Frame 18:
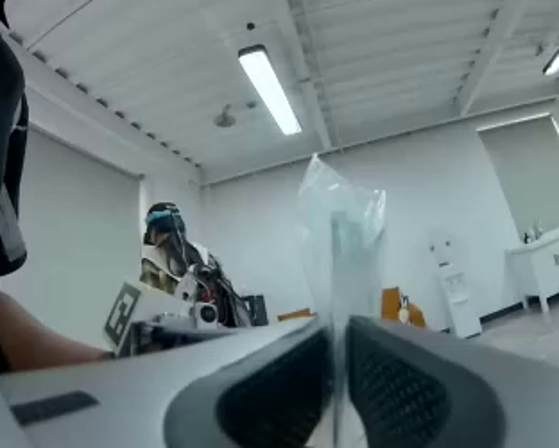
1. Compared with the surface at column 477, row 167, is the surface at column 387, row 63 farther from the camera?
no
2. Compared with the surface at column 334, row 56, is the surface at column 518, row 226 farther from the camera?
yes
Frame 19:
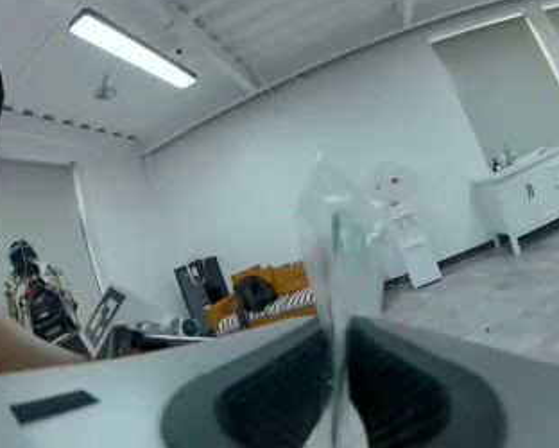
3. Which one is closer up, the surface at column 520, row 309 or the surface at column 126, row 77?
That's the surface at column 520, row 309.
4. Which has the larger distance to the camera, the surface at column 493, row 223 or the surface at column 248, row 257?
The surface at column 248, row 257 sits farther back.
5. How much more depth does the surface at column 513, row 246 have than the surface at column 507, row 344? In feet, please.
Depth difference is 3 ft.
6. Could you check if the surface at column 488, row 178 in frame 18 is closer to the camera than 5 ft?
no
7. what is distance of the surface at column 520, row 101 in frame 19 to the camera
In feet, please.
7 ft.
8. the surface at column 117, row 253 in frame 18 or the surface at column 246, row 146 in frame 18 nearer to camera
Should be the surface at column 117, row 253 in frame 18.
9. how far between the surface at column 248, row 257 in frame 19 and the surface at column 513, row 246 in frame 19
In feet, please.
About 10 ft apart.
